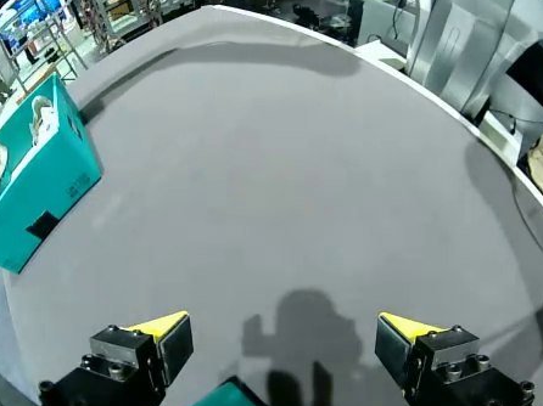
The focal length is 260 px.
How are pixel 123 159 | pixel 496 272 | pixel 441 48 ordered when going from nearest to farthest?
pixel 496 272 → pixel 123 159 → pixel 441 48

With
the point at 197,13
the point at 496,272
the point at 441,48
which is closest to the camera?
the point at 496,272

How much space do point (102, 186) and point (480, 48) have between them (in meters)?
0.961

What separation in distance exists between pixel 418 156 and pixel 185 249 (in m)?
0.390

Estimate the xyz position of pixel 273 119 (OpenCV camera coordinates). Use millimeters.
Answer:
(1, -144, 429)

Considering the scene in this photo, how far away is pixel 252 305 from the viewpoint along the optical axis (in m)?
0.287

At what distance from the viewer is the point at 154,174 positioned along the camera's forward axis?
1.287 feet

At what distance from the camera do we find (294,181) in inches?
14.39

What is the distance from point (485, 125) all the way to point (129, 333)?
1146 mm

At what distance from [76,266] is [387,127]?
0.583 meters

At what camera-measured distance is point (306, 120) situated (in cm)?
42.5

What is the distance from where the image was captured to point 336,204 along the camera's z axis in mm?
344

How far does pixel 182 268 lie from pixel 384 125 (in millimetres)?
399

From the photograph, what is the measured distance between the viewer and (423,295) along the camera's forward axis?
0.895ft

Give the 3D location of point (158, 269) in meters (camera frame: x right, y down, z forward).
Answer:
(-0.153, 0.086, 0.316)

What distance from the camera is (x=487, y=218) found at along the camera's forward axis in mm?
316

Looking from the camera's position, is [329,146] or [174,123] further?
[174,123]

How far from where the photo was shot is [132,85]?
1.785ft

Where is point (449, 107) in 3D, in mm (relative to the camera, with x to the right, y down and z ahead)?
(390, -227, 448)

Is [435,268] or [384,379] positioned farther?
[435,268]

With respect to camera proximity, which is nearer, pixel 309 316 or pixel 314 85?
pixel 309 316

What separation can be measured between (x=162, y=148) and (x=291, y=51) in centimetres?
38.3

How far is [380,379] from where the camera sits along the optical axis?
0.230 meters
